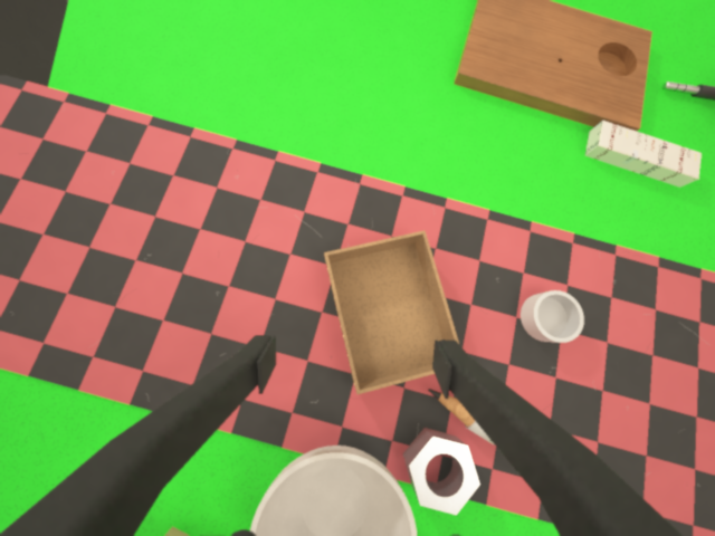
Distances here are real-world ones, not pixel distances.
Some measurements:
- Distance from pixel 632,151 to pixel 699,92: 4 in
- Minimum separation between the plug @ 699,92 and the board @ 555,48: 1 in
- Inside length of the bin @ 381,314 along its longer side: 3 in
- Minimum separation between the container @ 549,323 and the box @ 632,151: 5 in
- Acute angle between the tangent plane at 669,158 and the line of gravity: 90°
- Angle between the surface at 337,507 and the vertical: 90°
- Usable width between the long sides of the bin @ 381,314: 3 in
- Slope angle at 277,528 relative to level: 59°
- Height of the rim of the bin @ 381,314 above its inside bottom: 1 in
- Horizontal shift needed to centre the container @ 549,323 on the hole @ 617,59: 9 in
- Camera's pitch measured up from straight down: 12°
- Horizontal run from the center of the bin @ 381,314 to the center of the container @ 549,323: 5 in
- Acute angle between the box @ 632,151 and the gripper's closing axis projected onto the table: 17°
